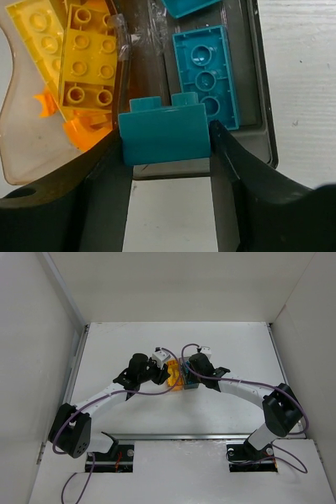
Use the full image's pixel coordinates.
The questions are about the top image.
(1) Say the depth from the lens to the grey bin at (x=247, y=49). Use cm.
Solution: Roughly 22.1 centimetres.
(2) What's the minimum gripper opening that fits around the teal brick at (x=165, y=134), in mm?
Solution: Something like 21 millimetres.
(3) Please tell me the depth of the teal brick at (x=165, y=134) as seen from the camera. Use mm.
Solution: I'd say 122 millimetres.
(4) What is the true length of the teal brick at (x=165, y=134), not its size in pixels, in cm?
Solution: 3.3 centimetres.
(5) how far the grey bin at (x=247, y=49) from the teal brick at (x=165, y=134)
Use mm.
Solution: I get 118 millimetres.
